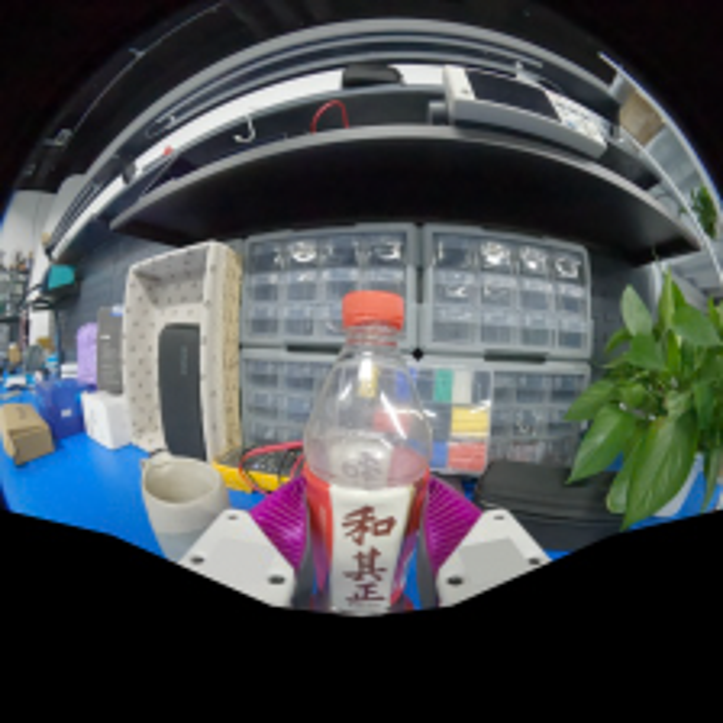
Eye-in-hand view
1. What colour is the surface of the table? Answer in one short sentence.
The table's surface is bright blue.
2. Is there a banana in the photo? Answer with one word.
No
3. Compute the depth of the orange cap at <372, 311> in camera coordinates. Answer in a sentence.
The camera is 0.113 meters from the orange cap at <372, 311>.
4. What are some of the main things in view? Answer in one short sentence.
A plastic bottle, a mug, a leafy plant, a patterned bin, a black case and some clear-fronted drawers are in view.
